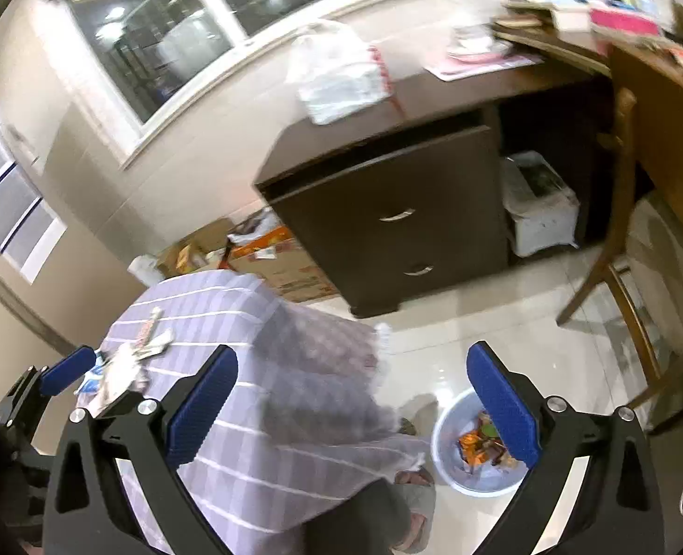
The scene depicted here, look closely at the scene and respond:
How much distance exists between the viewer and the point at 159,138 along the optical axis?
0.955 m

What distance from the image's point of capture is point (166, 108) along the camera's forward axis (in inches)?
37.72

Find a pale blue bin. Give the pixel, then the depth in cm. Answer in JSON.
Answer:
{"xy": [472, 457], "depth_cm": 58.3}

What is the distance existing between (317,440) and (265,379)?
8.0 cm

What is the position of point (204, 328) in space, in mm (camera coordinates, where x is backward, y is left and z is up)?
(-294, 153, -58)

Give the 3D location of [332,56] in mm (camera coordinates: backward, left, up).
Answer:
(-563, 28, 547)

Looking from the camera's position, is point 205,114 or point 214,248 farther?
point 214,248

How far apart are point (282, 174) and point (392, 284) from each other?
50.9 cm

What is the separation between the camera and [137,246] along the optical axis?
1.479 meters

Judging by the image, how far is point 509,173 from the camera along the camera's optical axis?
0.832 m

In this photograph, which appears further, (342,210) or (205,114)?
(205,114)

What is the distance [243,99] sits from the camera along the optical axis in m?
0.857

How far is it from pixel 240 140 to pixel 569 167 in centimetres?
118.0

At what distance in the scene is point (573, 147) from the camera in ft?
1.873

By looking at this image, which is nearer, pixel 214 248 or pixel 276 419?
pixel 276 419

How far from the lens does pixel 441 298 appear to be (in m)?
0.980

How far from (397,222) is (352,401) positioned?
504mm

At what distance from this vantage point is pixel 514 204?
750mm
